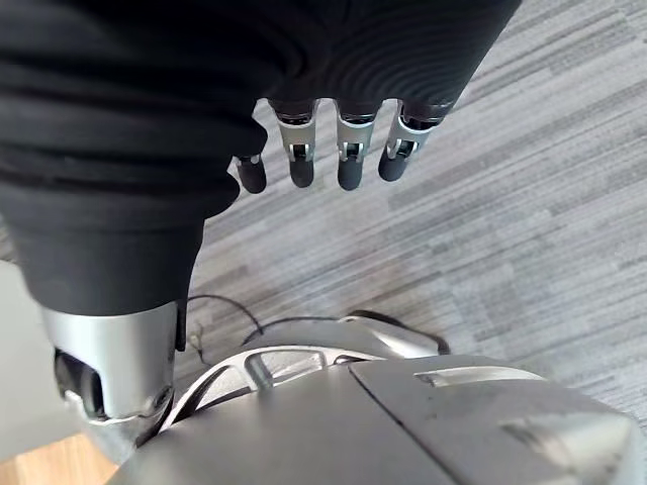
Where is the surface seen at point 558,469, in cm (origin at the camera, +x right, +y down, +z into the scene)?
(8.5, 7.6, 10.4)

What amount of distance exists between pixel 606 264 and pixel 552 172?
0.178m

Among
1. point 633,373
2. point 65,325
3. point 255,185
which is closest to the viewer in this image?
point 65,325

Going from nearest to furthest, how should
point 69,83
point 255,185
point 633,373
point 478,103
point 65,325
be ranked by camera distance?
point 69,83 < point 65,325 < point 255,185 < point 633,373 < point 478,103

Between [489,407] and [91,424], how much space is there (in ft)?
0.294

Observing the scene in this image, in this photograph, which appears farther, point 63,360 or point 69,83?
point 63,360

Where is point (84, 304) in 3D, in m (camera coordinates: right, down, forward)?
(-0.046, 0.010, 0.060)

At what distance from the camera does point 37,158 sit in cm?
4.4

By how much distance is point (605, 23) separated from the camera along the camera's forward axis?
1.866ft

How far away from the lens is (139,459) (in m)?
0.061

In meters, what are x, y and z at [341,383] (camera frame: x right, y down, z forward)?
(0.007, 0.034, 0.079)

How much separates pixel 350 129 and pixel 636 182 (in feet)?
2.110

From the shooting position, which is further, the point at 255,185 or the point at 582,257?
the point at 582,257

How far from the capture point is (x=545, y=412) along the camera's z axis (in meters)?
0.131

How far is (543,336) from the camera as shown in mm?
501

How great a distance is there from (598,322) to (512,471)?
597 mm

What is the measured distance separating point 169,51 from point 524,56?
792 mm

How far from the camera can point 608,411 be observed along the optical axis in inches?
5.32

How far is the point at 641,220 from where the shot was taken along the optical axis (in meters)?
0.492

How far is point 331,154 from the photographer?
67.8cm

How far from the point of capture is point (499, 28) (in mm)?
66

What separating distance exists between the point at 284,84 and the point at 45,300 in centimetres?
6.7
